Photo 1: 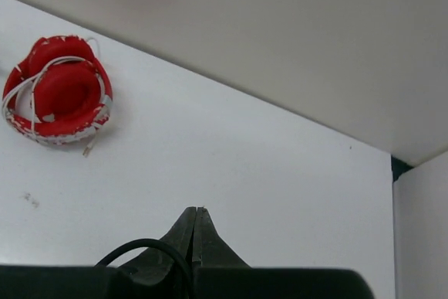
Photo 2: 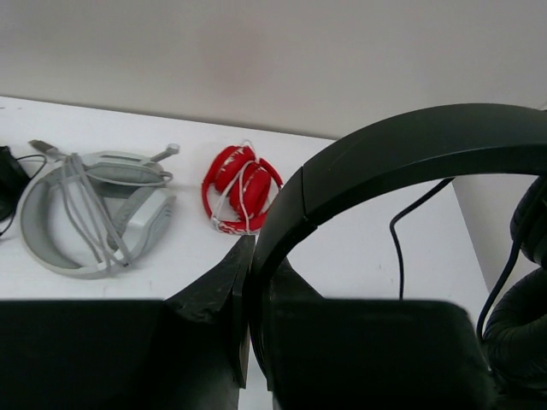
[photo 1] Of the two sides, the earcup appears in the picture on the left.
